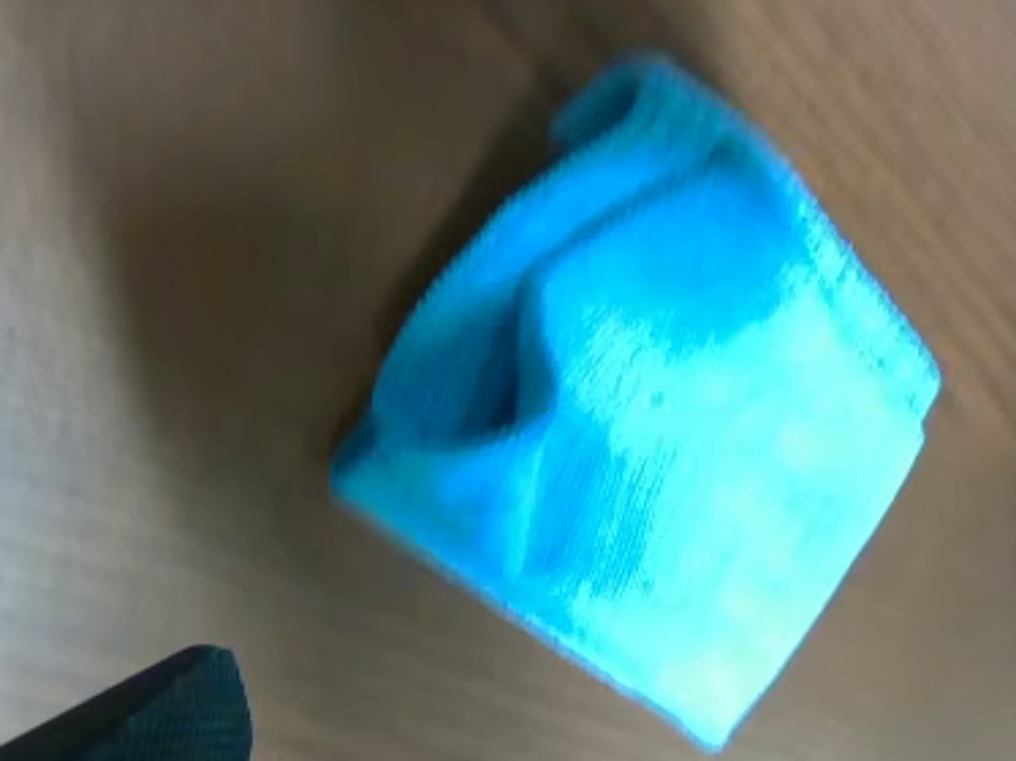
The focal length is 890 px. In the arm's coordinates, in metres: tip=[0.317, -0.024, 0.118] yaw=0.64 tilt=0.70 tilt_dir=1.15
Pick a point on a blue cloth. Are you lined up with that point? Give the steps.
Blue cloth: pixel (637, 444)
Where the gripper would land if lowered vertically: (291, 463)
Offset right in the image ≈ 0.075 m
Offset up in the image ≈ 0.002 m
Image right, in the arm's axes = (cos(yaw), sin(yaw)) = (cos(0.64), sin(0.64)) = (0.802, 0.597)
Image up, in the arm's axes = (-sin(yaw), cos(yaw)) = (-0.597, 0.802)
Move = offset right × image right + offset up × image up = 0.075 × (0.802, 0.597) + 0.002 × (-0.597, 0.802) = (0.059, 0.046) m
New position = tip + move = (0.317, -0.024) + (0.059, 0.046) = (0.376, 0.022) m
Distance to move = √(0.059² + 0.046²) = 0.075 m
Lined up (within 0.02 m)? 0.075 ≥ 0.02, so no
